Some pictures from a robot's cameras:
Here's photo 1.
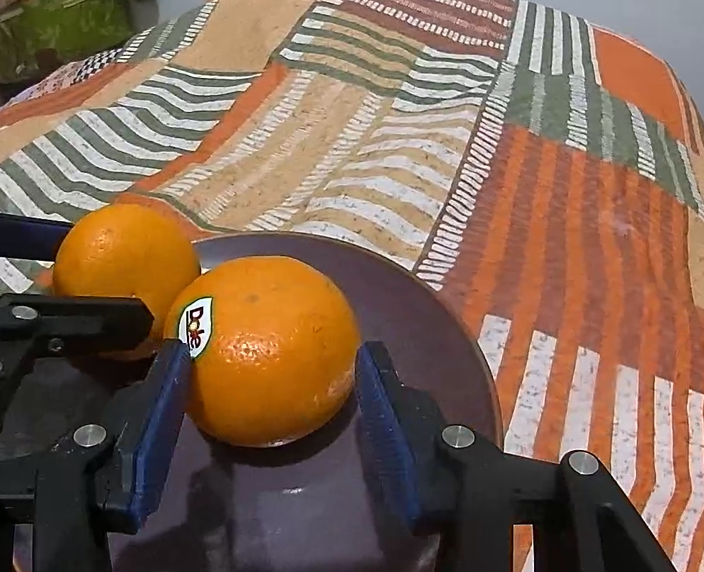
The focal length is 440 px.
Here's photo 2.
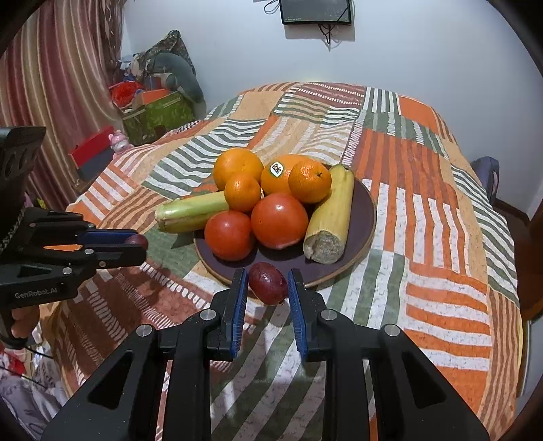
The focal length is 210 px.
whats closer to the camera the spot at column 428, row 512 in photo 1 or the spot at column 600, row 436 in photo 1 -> spot at column 428, row 512 in photo 1
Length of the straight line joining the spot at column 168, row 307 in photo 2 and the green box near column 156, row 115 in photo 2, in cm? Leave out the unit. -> 148.1
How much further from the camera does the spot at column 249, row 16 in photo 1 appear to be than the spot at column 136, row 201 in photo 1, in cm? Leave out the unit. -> 15.0
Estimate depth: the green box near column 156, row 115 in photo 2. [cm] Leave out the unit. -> 118.0
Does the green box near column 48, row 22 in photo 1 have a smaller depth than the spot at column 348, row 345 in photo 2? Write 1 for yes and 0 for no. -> 0
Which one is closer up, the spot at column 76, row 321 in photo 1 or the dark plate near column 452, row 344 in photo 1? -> spot at column 76, row 321 in photo 1
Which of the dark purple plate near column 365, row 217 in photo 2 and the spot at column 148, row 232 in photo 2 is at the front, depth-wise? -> dark purple plate near column 365, row 217 in photo 2
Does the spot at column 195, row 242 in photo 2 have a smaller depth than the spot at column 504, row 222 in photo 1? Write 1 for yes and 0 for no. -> 1
